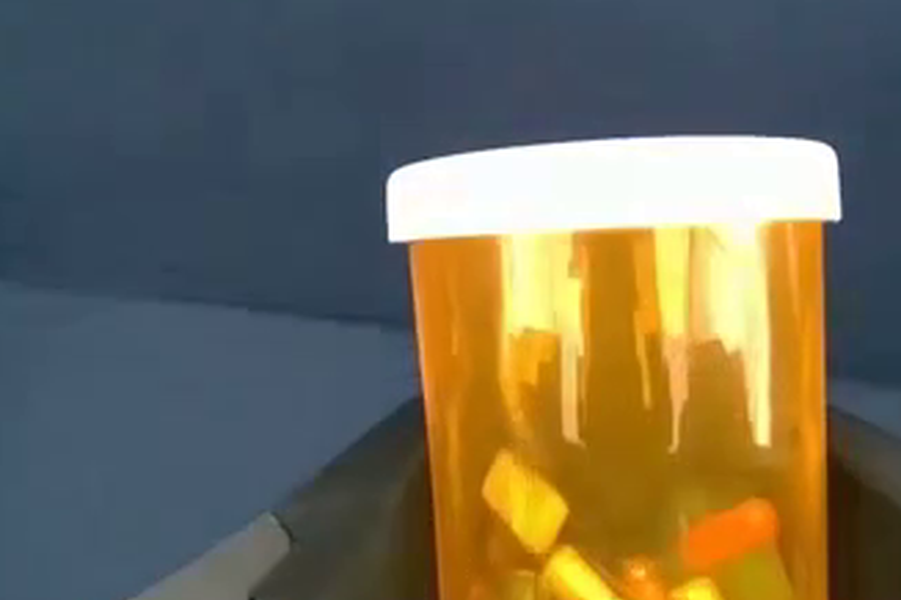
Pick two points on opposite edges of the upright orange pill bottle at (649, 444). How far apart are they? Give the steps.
Real size ~ 3.7 cm
Edges: (428, 444), (825, 444)
Size in pixels = 825 - 428 = 397 px
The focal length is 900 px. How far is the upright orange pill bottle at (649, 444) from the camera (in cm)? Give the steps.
Distance = focal length * real size / size in pixels = 900 * 3.7 / 397 = 8.4 cm
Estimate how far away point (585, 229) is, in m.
0.076
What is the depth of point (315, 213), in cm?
20.7
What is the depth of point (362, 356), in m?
0.263
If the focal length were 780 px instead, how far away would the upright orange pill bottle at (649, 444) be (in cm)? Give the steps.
Distance = focal length * real size / size in pixels = 780 * 3.7 / 397 = 7.3 cm
